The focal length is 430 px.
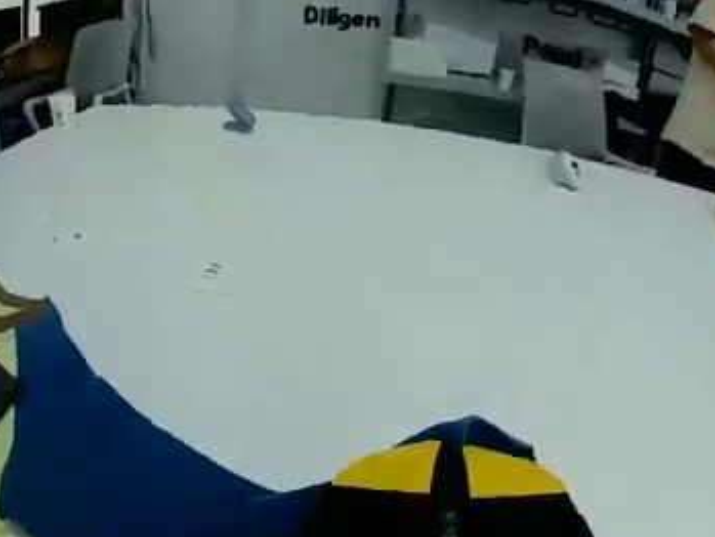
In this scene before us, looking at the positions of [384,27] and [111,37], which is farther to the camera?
[384,27]

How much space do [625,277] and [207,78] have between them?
97.60 inches

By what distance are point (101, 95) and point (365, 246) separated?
182.6 centimetres

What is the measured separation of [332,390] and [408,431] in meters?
0.06

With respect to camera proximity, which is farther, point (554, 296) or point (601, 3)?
point (601, 3)

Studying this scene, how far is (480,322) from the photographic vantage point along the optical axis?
379 millimetres

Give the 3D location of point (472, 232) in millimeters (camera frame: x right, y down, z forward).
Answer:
(140, -44, 516)

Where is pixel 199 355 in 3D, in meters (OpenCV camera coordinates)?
(-0.128, 0.069, 0.326)

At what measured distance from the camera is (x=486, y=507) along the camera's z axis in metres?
0.07

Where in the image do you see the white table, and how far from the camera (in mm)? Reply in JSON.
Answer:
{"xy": [578, 333], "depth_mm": 368}

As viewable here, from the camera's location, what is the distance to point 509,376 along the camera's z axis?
32.4 cm

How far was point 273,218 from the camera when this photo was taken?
1.690 feet

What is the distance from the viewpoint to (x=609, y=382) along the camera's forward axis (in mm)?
315

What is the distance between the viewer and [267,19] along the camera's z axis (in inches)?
90.12

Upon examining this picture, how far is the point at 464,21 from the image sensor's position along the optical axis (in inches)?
84.75

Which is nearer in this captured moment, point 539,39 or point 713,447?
point 713,447

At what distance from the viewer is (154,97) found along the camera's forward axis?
7.536 ft

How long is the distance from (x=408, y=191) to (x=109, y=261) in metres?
0.40
